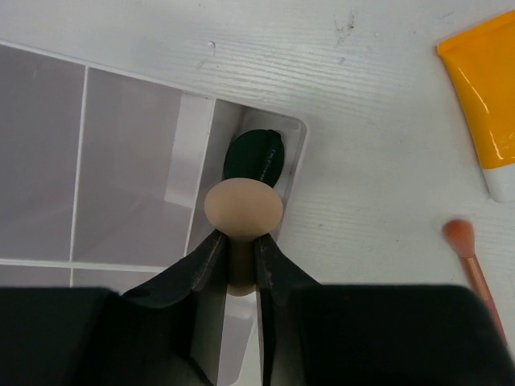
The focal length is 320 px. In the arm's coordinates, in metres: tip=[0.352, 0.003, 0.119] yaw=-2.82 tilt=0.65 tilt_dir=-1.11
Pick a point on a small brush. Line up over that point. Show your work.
Small brush: pixel (459, 231)
Spot straight below the gripper: (242, 233)
Gap right in the image ~ 0.146 m
Gap up in the image ~ -0.026 m
Image right, in the arm's axes = (cos(yaw), sin(yaw)) = (cos(-2.82), sin(-2.82)) = (-0.949, -0.316)
Image up, in the arm's axes = (-sin(yaw), cos(yaw)) = (0.316, -0.949)
Move = gap right * image right + gap up * image up = 0.146 * (-0.949, -0.316) + (-0.026) * (0.316, -0.949) = (-0.147, -0.021) m
Target = tip + move = (0.352, 0.003) + (-0.147, -0.021) = (0.205, -0.018) m
Length of the move = sqrt((-0.147)**2 + (-0.021)**2) = 0.148 m
Lined up before the move (within 0.02 m)? 0.148 >= 0.02, so no
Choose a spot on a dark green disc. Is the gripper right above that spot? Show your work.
Dark green disc: pixel (254, 157)
Spot straight below the gripper: (242, 233)
Gap right in the image ~ -0.001 m
Gap up in the image ~ 0.030 m
Image right, in the arm's axes = (cos(yaw), sin(yaw)) = (cos(-2.82), sin(-2.82)) = (-0.949, -0.316)
Image up, in the arm's axes = (-sin(yaw), cos(yaw)) = (0.316, -0.949)
Move = gap right * image right + gap up * image up = -0.001 * (-0.949, -0.316) + 0.030 * (0.316, -0.949) = (0.010, -0.028) m
Target = tip + move = (0.352, 0.003) + (0.010, -0.028) = (0.362, -0.025) m
Length of the move = sqrt(0.010**2 + (-0.028)**2) = 0.030 m
Lined up (within 0.02 m)? 0.030 >= 0.02, so no
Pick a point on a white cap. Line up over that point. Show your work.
White cap: pixel (500, 178)
Spot straight below the gripper: (242, 233)
Gap right in the image ~ 0.160 m
Gap up in the image ~ 0.016 m
Image right, in the arm's axes = (cos(yaw), sin(yaw)) = (cos(-2.82), sin(-2.82)) = (-0.949, -0.316)
Image up, in the arm's axes = (-sin(yaw), cos(yaw)) = (0.316, -0.949)
Move = gap right * image right + gap up * image up = 0.160 * (-0.949, -0.316) + 0.016 * (0.316, -0.949) = (-0.147, -0.066) m
Target = tip + move = (0.352, 0.003) + (-0.147, -0.066) = (0.205, -0.063) m
Length of the move = sqrt((-0.147)**2 + (-0.066)**2) = 0.161 m
Lined up before the move (within 0.02 m)? 0.161 >= 0.02, so no
